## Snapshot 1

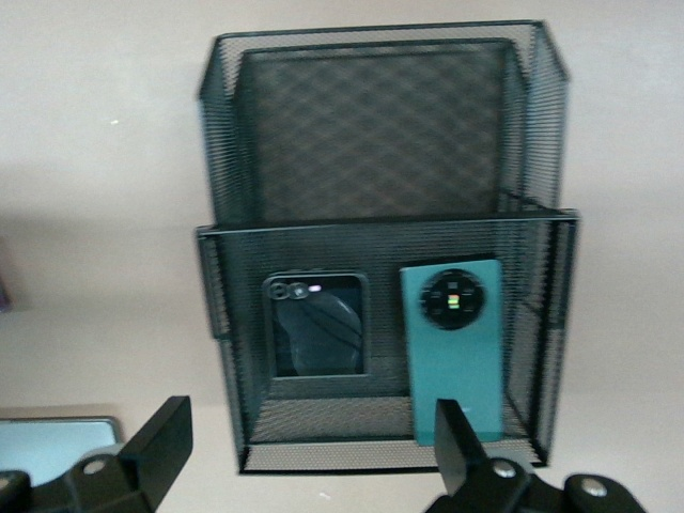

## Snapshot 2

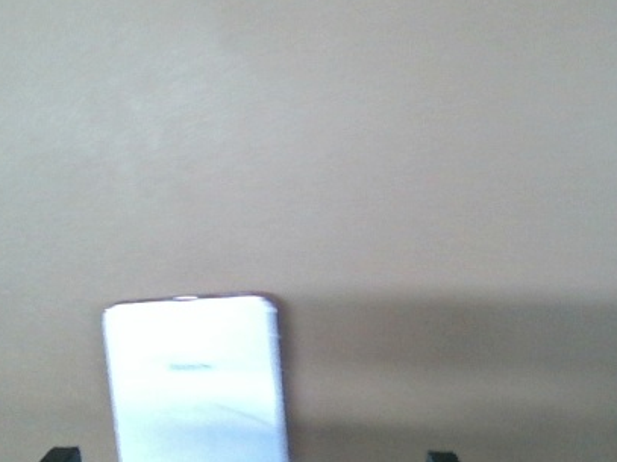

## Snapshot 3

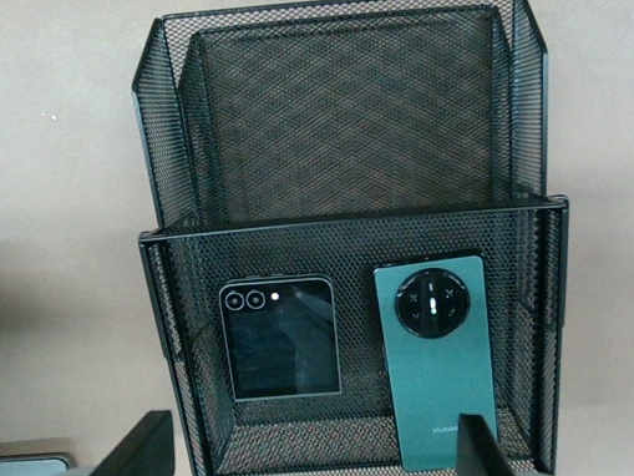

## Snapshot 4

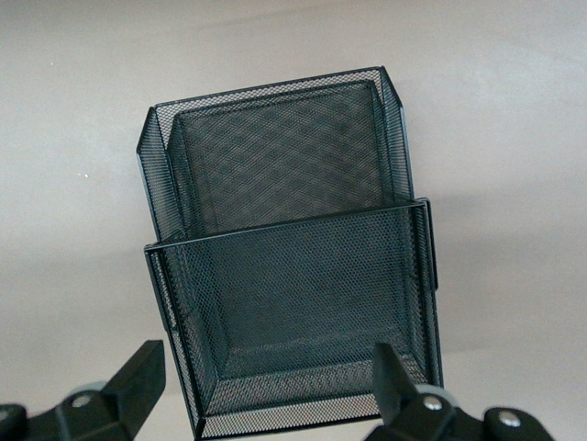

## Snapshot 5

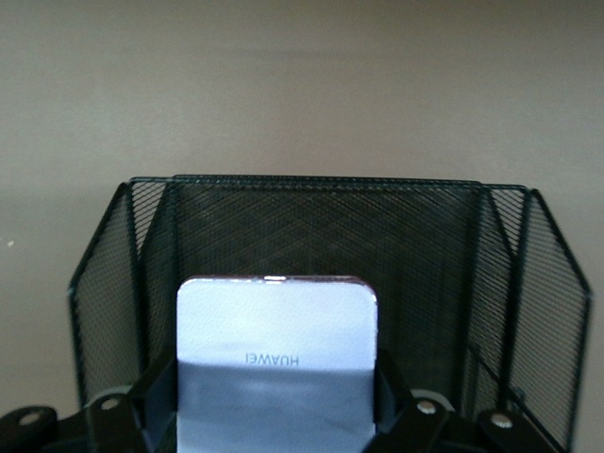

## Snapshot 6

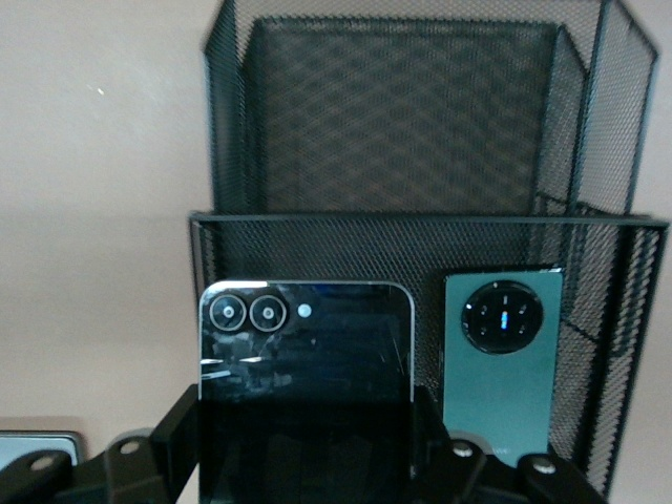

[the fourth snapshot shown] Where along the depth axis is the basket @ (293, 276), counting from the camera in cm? 46.2 cm.
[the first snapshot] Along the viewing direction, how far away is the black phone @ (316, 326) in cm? 30.3 cm.
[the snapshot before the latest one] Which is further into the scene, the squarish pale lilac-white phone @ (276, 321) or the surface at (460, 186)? The surface at (460, 186).
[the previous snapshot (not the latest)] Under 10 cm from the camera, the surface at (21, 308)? No.
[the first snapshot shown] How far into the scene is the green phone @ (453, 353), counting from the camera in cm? 30.0 cm.
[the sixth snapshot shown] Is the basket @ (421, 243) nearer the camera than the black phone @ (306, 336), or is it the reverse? The black phone.
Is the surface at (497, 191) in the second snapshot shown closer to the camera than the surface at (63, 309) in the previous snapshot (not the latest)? Yes.
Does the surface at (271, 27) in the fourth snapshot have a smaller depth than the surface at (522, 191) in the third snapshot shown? No.
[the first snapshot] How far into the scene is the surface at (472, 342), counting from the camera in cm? 29.7 cm.
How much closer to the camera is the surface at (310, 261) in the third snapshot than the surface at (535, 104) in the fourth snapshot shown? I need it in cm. 12.3 cm.
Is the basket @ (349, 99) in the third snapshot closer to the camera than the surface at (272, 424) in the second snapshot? No.
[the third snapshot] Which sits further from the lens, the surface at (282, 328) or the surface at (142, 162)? The surface at (142, 162).
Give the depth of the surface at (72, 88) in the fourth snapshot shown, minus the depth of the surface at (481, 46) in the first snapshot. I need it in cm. 6.1 cm.
